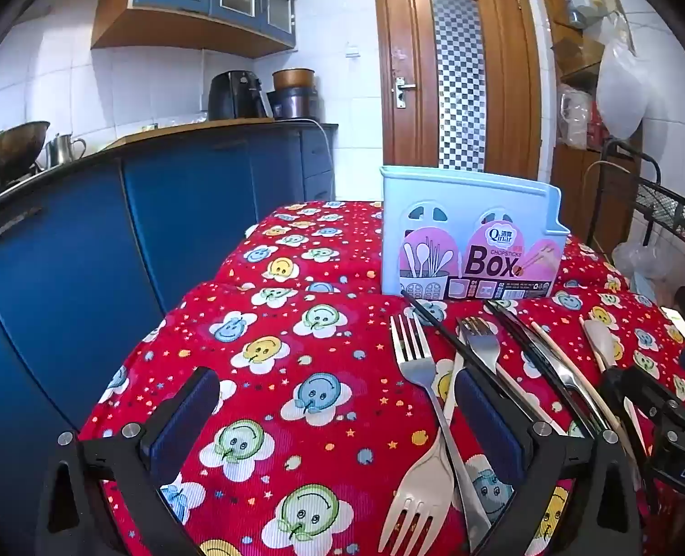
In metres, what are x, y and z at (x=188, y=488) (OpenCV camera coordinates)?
(-0.077, 0.104, 0.094)

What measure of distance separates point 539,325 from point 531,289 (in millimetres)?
51

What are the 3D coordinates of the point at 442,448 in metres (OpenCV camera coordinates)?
(0.051, 0.086, 0.116)

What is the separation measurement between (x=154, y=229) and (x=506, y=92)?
1.603 meters

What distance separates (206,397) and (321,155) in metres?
1.429

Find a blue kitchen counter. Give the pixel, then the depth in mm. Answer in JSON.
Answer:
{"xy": [119, 231], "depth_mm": 450}

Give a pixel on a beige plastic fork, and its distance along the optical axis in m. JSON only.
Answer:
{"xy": [420, 494], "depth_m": 0.094}

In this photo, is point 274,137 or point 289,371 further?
point 274,137

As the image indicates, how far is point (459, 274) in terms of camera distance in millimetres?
226

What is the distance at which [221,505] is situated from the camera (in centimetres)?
9.0

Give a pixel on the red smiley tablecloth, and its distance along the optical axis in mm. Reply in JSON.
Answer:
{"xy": [273, 385], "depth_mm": 161}

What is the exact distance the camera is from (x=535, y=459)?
0.047 metres

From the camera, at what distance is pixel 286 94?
1.161m

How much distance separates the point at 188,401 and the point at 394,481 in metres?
0.097

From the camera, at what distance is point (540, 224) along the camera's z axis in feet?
0.650

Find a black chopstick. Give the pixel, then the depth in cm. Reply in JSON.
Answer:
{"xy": [464, 353], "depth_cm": 16.9}

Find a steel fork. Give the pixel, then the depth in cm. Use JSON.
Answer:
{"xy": [416, 362], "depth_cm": 17.2}

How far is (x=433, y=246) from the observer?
0.218m

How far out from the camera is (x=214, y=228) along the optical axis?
74.9cm

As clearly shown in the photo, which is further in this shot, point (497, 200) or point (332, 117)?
point (332, 117)

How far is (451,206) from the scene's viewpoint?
0.202m

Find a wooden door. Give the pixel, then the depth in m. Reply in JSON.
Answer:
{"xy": [458, 78], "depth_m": 1.073}

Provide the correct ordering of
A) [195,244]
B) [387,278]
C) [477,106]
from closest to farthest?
1. [387,278]
2. [195,244]
3. [477,106]
